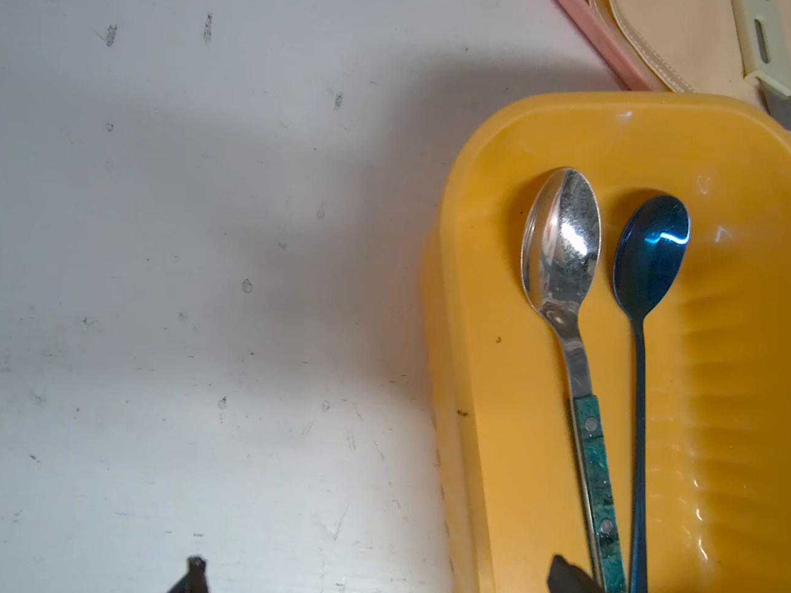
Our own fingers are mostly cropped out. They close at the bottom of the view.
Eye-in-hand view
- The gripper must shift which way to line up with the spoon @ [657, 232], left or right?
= right
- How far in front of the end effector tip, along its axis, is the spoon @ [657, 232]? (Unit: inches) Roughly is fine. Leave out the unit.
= 5
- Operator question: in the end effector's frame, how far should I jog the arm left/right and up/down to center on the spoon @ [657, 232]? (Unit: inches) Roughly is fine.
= right by 5, then up by 2
